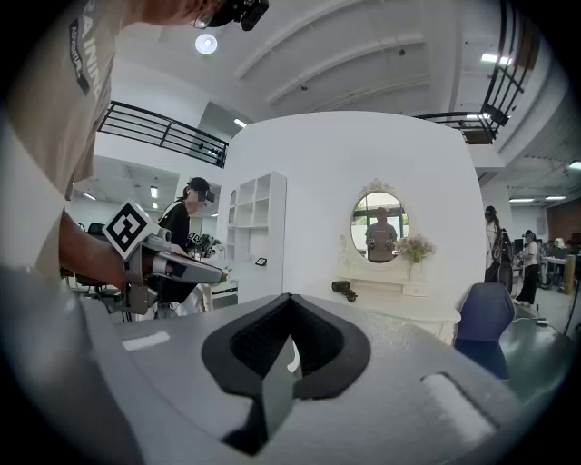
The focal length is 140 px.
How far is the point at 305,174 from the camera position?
144.9 centimetres

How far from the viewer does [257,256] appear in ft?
5.934

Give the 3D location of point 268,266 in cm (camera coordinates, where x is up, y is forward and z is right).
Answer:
(-37.5, 136.0, -22.6)

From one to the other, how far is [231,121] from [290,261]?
4.643 metres

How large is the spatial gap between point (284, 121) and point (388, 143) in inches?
61.41

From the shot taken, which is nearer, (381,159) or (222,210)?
(381,159)

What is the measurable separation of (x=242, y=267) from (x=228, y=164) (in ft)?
7.852

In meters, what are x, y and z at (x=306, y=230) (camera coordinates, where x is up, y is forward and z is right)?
(-0.004, 1.385, 0.162)

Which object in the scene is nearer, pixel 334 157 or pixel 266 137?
pixel 334 157

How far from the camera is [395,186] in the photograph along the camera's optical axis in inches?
34.72

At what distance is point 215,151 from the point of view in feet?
9.385

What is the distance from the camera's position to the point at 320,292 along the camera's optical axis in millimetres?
875

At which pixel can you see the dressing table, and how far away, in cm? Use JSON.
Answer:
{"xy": [399, 305], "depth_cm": 57.9}

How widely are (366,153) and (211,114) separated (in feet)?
14.458

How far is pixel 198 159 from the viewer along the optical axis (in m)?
2.443

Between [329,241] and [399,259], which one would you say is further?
[329,241]

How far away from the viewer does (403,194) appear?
2.761ft

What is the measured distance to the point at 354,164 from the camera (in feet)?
3.610
